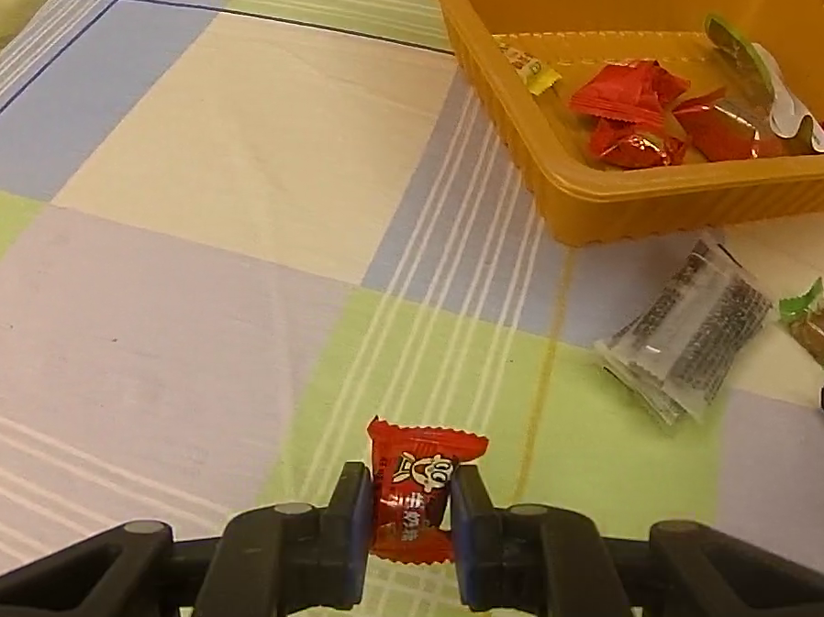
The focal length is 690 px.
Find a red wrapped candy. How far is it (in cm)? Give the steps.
Location: (418, 499)
Endpoints: (409, 564), (429, 426)
Size in pixels = √((429 − 409)² + (564 − 426)²) = 139 px
True size ≈ 3.3 cm
Depth = focal length × true size / size in pixels = 690 × 3.3 / 139 = 16.4 cm
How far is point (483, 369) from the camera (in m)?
0.246
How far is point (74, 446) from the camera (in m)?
0.209
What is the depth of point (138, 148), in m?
0.297
